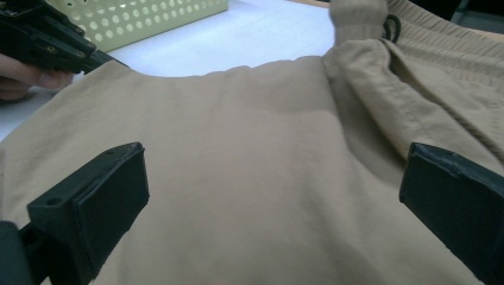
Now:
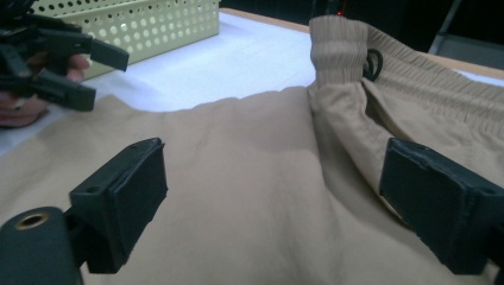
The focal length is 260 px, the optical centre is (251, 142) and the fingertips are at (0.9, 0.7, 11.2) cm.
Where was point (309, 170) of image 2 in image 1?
[329, 129]
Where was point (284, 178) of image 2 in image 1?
[302, 138]
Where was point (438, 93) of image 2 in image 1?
[460, 57]
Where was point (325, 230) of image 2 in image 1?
[347, 188]
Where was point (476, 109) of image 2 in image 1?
[501, 72]
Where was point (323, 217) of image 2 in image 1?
[346, 177]
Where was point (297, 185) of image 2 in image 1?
[317, 145]
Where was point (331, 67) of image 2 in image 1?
[352, 22]
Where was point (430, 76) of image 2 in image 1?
[452, 41]
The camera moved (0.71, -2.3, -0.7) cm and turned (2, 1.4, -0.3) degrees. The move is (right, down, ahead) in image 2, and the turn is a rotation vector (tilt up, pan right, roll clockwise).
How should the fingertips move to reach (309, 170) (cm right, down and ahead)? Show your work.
Match in image 1: (329, 129)
Lens distortion: small
With the camera's turn undone = (329, 129) rotated by (-2, -1.4, 0.3) degrees = (322, 139)
Disparity in y = 139 - 170 = -31 px
Pixels from centre = 139 - 142 = -3 px
Depth = (focal length · move down - pixels from centre · move ahead) / disparity = (260 · (-2.3) - (-3) · (-0.7)) / (-31) = (-598 - 2.1) / (-31) = -600.1 / (-31) = 19.4 cm
Right of the camera = (x - centre x) · depth / focal length = (309 - 251) · 19.4 / 260 = 4.3 cm
Down from the camera = (y - centre y) · depth / focal length = (170 - 142) · 19.4 / 260 = 2.1 cm
From the fingertips = (right, down, depth) - fingertips = (4.3, 2.1, 19.4) - (0.9, 0.7, 11.2) = (3.4, 1.4, 8.2) cm
Between the fingers? no
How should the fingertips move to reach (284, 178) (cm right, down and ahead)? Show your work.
Match in image 1: (302, 138)
Lens distortion: small
With the camera's turn undone = (302, 138) rotated by (-2, -1.4, 0.3) degrees = (295, 147)
Disparity in y = 147 - 178 = -31 px
Pixels from centre = 147 - 142 = 5 px
Depth = (focal length · move down - pixels from centre · move ahead) / disparity = (260 · (-2.3) - 5 · (-0.7)) / (-31) = (-598 - (-3.5)) / (-31) = -594.5 / (-31) = 19.2 cm
Right of the camera = (x - centre x) · depth / focal length = (284 - 251) · 19.2 / 260 = 2.4 cm
Down from the camera = (y - centre y) · depth / focal length = (178 - 142) · 19.2 / 260 = 2.7 cm
From the fingertips = (right, down, depth) - fingertips = (2.4, 2.7, 19.2) - (0.9, 0.7, 11.2) = (1.5, 2.0, 8.0) cm
Between the fingers? no
